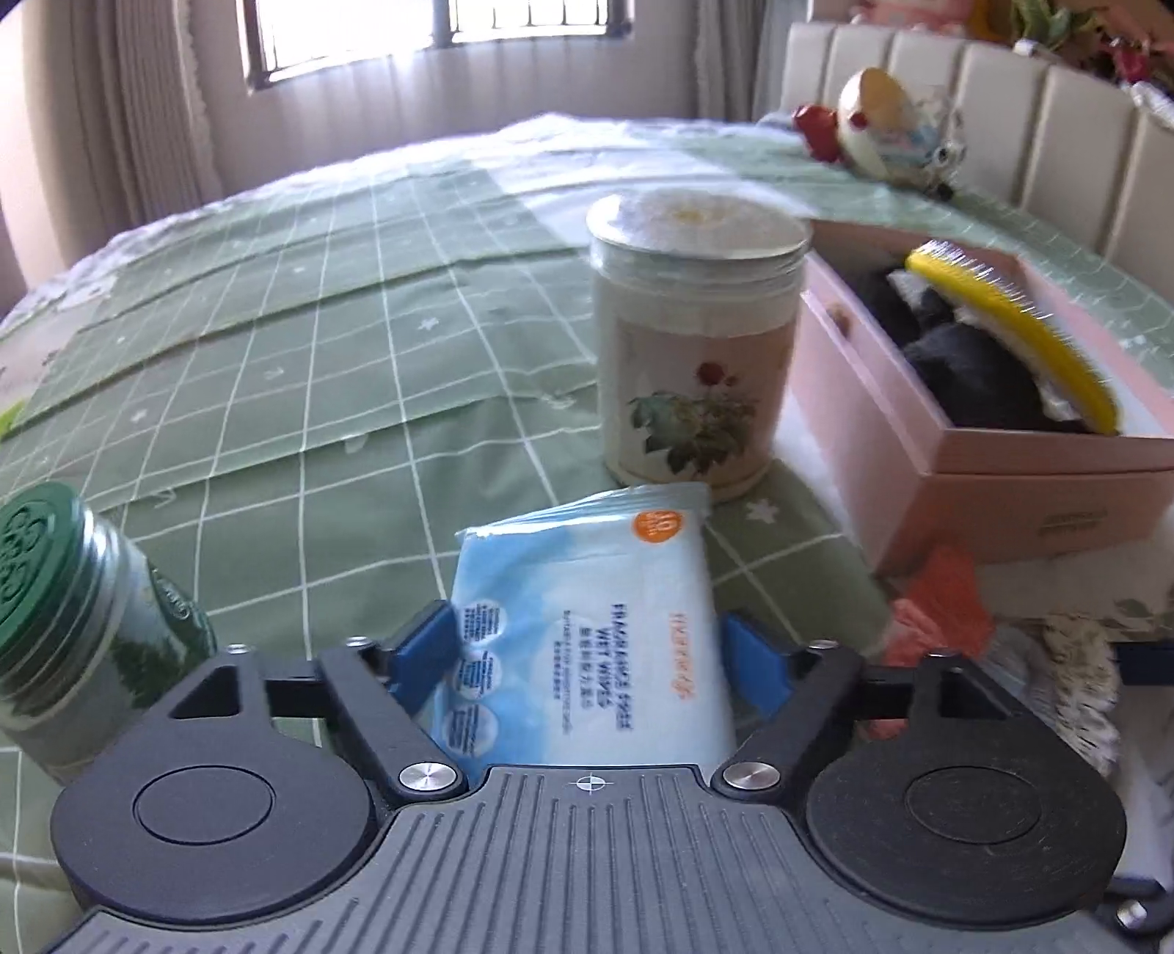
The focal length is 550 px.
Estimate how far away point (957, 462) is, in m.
0.14
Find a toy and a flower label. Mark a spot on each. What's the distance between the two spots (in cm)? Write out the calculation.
Toy: pixel (881, 133), depth ≈ 60.6 cm
Flower label: pixel (698, 346), depth ≈ 15.8 cm
Offset in the image plane ≈ 62.4 cm
Depth offset = 60.6 − 15.8 = 44.8 cm
Distance = √(offset in the image plane² + depth offset²) = √(62.4² + 44.8²) = 76.8 cm
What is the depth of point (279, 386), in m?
0.27
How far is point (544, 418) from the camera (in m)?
0.24
